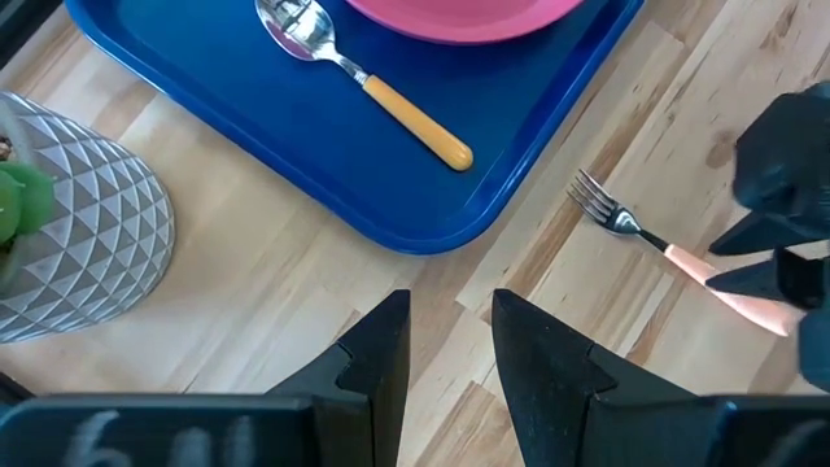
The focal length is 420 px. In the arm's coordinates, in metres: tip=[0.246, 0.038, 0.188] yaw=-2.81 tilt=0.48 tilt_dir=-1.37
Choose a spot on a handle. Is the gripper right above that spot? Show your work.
Handle: pixel (454, 151)
Spot straight below the gripper: (414, 297)
Offset right in the picture ≈ 0.029 m
Offset up in the picture ≈ 0.106 m
Picture right, in the arm's axes = (cos(yaw), sin(yaw)) = (cos(-2.81), sin(-2.81)) = (-0.946, -0.326)
Picture up, in the arm's axes = (-sin(yaw), cos(yaw)) = (0.326, -0.946)
Move = offset right × picture right + offset up × picture up = 0.029 × (-0.946, -0.326) + 0.106 × (0.326, -0.946) = (0.007, -0.110) m
New position = tip + move = (0.246, 0.038) + (0.007, -0.110) = (0.253, -0.072) m
Distance to move = √(0.007² + (-0.110)²) = 0.110 m
Lined up (within 0.02 m)? 0.110 ≥ 0.02, so no
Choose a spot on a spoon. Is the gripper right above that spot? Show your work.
Spoon: pixel (298, 23)
Spot straight below the gripper: (414, 297)
Offset right in the picture ≈ -0.083 m
Offset up in the picture ≈ 0.194 m
Picture right, in the arm's axes = (cos(yaw), sin(yaw)) = (cos(-2.81), sin(-2.81)) = (-0.946, -0.326)
Picture up, in the arm's axes = (-sin(yaw), cos(yaw)) = (0.326, -0.946)
Move = offset right × picture right + offset up × picture up = -0.083 × (-0.946, -0.326) + 0.194 × (0.326, -0.946) = (0.142, -0.156) m
New position = tip + move = (0.246, 0.038) + (0.142, -0.156) = (0.388, -0.118) m
Distance to move = √(0.142² + (-0.156)²) = 0.211 m
Lined up (within 0.02 m)? 0.211 ≥ 0.02, so no
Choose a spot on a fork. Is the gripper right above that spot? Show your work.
Fork: pixel (768, 313)
Spot straight below the gripper: (414, 297)
Offset right in the picture ≈ 0.283 m
Offset up in the picture ≈ -0.014 m
Picture right, in the arm's axes = (cos(yaw), sin(yaw)) = (cos(-2.81), sin(-2.81)) = (-0.946, -0.326)
Picture up, in the arm's axes = (-sin(yaw), cos(yaw)) = (0.326, -0.946)
Move = offset right × picture right + offset up × picture up = 0.283 × (-0.946, -0.326) + (-0.014) × (0.326, -0.946) = (-0.272, -0.079) m
New position = tip + move = (0.246, 0.038) + (-0.272, -0.079) = (-0.026, -0.041) m
Distance to move = √((-0.272)² + (-0.079)²) = 0.283 m
Lined up (within 0.02 m)? 0.283 ≥ 0.02, so no
